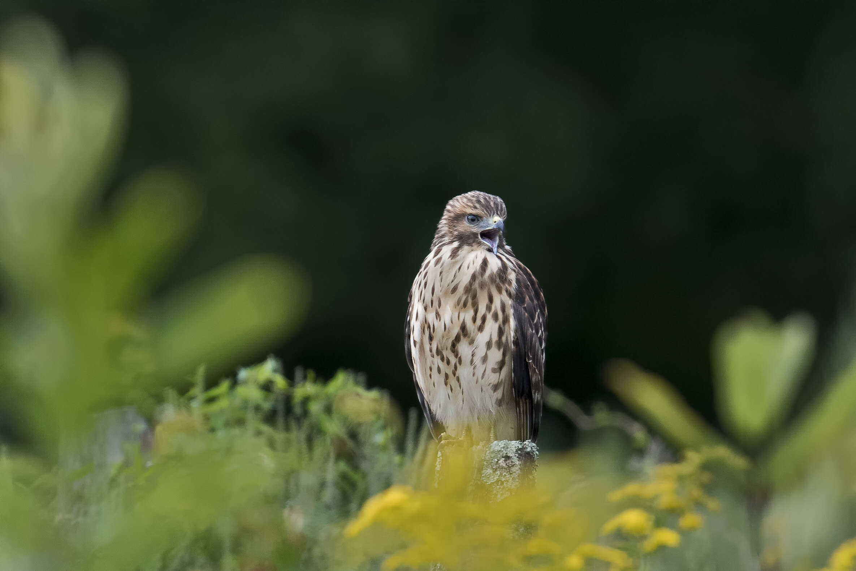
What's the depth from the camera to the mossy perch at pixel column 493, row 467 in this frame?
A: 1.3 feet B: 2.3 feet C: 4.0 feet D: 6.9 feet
D
